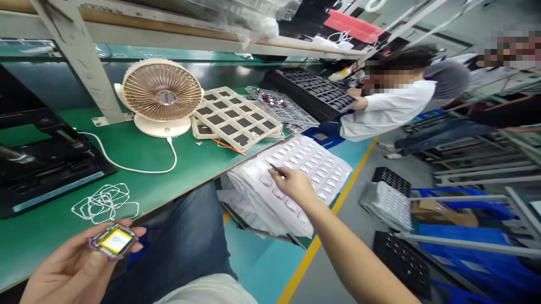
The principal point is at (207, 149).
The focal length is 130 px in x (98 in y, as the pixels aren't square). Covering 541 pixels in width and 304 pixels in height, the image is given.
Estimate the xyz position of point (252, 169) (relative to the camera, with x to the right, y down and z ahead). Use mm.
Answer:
(161, 97, 483)

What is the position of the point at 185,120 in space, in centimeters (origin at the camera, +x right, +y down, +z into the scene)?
(-6.9, -11.3, 40.8)

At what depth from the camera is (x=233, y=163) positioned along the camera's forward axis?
0.372m

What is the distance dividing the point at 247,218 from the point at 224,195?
244 mm

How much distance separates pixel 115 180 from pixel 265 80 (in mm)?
919

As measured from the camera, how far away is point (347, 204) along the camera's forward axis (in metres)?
1.381

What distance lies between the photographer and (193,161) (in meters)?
0.349

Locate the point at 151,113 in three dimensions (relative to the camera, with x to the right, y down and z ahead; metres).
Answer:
(-0.125, -0.105, 0.299)

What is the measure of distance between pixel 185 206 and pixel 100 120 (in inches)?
16.22

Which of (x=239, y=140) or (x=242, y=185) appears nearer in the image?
(x=239, y=140)

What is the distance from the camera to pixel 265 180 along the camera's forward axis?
0.468m

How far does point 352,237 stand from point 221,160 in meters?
0.331

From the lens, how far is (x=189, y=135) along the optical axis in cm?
39.4

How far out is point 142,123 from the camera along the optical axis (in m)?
0.363

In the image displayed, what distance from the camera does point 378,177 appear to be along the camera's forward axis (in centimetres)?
175.6

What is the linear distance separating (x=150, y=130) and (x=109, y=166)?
0.483 feet

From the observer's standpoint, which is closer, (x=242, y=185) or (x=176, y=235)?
(x=176, y=235)

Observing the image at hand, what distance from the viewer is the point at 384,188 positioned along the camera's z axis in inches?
59.15

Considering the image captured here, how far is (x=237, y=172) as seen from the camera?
485 millimetres

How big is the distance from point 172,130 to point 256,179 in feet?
1.144
